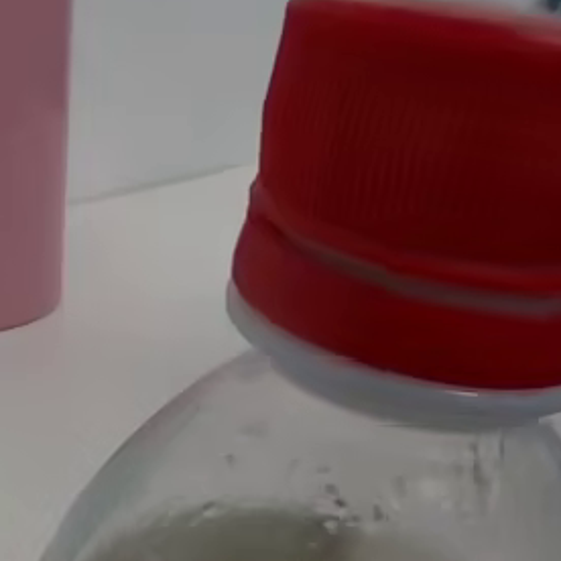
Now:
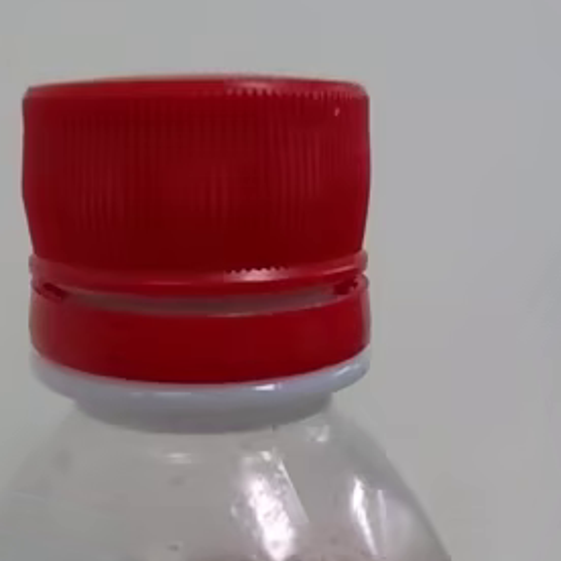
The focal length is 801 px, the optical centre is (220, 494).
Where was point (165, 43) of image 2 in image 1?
out of view
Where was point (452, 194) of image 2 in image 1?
out of view
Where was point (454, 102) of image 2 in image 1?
out of view
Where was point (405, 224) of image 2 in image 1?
out of view
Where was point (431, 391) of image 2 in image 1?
out of view
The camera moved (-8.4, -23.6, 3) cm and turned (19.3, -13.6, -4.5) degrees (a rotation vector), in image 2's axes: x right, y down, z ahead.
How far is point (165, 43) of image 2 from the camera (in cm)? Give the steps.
Match in image 1: out of view, so can't triangulate
Depth by eye ≈ 39.2 cm
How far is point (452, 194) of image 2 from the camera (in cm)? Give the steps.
Match in image 1: out of view, so can't triangulate
Depth by eye ≈ 56.8 cm
